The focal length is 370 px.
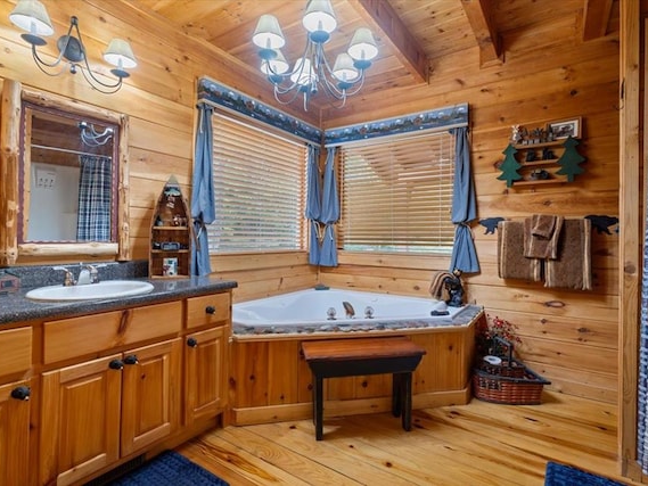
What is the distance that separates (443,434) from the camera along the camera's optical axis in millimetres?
2093

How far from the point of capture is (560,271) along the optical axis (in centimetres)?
254

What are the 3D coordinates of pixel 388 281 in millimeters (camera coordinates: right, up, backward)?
(617, -365, -3430)

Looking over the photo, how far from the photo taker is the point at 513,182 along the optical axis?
2.79 metres

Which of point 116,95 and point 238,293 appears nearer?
point 116,95

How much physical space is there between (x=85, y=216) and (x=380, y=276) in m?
2.39

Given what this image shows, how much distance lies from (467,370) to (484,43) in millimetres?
2483

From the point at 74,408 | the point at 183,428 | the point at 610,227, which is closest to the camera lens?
the point at 74,408

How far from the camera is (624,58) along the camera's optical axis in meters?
1.70

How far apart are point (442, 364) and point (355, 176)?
1.99 metres

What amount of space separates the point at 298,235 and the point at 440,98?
1.82m

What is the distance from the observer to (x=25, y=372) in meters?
1.36

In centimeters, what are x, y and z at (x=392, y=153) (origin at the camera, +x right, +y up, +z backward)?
(65, 86, -346)

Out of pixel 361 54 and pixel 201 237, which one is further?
pixel 201 237

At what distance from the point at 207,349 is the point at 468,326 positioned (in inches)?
65.5

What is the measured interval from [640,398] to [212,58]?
3296 mm

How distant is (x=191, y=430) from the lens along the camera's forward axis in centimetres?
207

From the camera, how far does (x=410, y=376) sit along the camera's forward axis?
83.4 inches

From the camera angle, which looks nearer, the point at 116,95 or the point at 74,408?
the point at 74,408

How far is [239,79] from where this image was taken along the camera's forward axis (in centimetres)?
300

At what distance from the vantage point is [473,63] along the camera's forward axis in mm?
3004

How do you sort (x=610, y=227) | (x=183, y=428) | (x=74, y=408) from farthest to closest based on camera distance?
1. (x=610, y=227)
2. (x=183, y=428)
3. (x=74, y=408)

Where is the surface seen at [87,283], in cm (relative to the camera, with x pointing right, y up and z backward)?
(-125, -22, -196)
